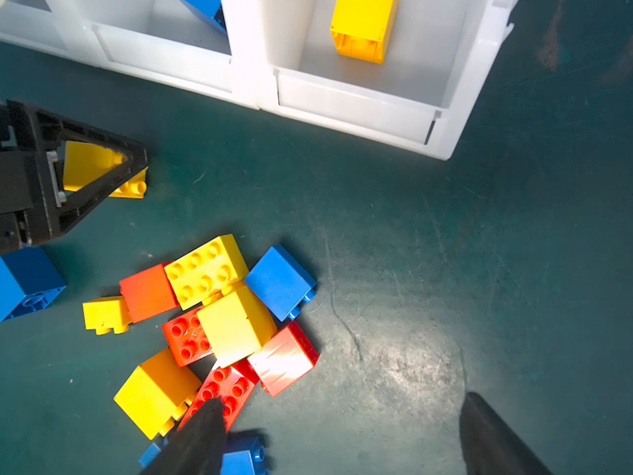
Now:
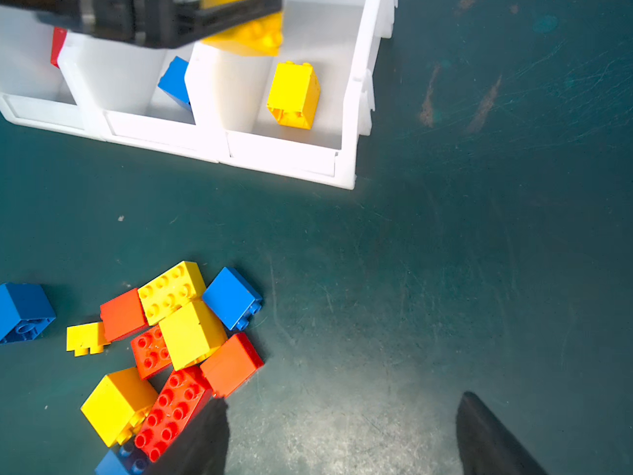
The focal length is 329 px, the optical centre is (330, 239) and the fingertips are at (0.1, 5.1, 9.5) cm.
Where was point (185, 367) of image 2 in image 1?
[231, 363]
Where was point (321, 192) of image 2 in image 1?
[395, 155]
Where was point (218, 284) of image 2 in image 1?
[264, 267]
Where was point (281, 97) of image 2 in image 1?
[351, 15]
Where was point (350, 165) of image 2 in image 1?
[456, 130]
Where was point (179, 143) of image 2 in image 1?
[205, 78]
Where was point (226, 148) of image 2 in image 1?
[274, 93]
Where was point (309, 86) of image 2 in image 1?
[393, 1]
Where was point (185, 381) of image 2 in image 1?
[232, 375]
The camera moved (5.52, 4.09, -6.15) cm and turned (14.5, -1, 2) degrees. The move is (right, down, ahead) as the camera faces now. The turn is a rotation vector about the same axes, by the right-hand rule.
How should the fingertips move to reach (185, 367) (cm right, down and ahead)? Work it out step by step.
Match in image 1: (231, 363)
Lens distortion: small
Without the rotation = (231, 363) rotated by (-14.5, 1, -2) degrees = (230, 474)
Disparity in y = 474 - 367 = 107 px
Pixels from centre = 474 - 239 = 235 px
Depth = (focal length * move down - pixels from centre * move ahead) / disparity = (329 * 4.09 - 235 * (-6.15)) / 107 = (1345.61 - (-1445.25)) / 107 = 2790.86 / 107 = 26.1 cm
Right of the camera: about -11.6 cm
Down from the camera: about 9.5 cm
Offset = (right, down, depth) - fingertips = (-11.6, 9.5, 26.1) - (0.1, 5.1, 9.5) = (-11.7, 4.4, 16.6) cm
Between the fingers? no
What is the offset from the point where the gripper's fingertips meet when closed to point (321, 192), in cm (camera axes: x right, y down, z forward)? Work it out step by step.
Match in image 1: (395, 155)
Lens distortion: small
Without the rotation = (395, 155) rotated by (-14.5, 1, -2) degrees = (397, 238)
Disparity in x = 397 - 321 = 76 px
Pixels from centre = 397 - 330 = 67 px
Depth = (focal length * move right - pixels from centre * move ahead) / disparity = (329 * 5.52 - 67 * (-6.15)) / 76 = (1816.08 - (-412.05)) / 76 = 2228.13 / 76 = 29.3 cm
Right of the camera: about -0.8 cm
Down from the camera: about -4.0 cm
Offset = (right, down, depth) - fingertips = (-0.8, -4.0, 29.3) - (0.1, 5.1, 9.5) = (-0.9, -9.1, 19.8) cm
Between the fingers? no
